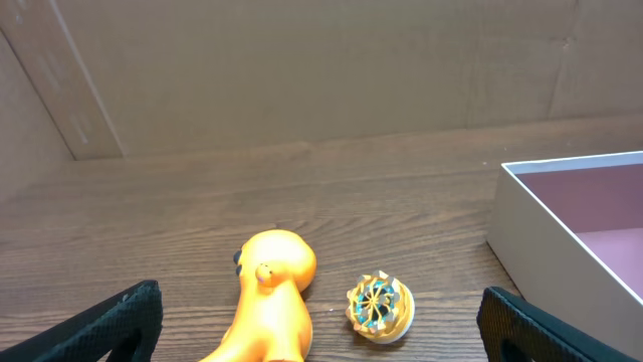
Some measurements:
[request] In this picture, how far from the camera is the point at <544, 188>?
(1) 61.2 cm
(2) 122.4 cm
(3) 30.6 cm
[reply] 3
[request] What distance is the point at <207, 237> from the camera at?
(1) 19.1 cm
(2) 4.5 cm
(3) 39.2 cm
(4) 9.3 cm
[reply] 3
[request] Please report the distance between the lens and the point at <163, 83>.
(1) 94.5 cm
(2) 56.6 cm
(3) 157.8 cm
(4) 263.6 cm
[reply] 2
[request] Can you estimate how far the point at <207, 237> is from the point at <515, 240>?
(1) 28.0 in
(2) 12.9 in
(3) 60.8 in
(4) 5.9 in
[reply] 2
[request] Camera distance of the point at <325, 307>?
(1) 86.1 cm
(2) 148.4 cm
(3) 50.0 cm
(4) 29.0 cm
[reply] 4
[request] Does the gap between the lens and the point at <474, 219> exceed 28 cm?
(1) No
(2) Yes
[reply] 2
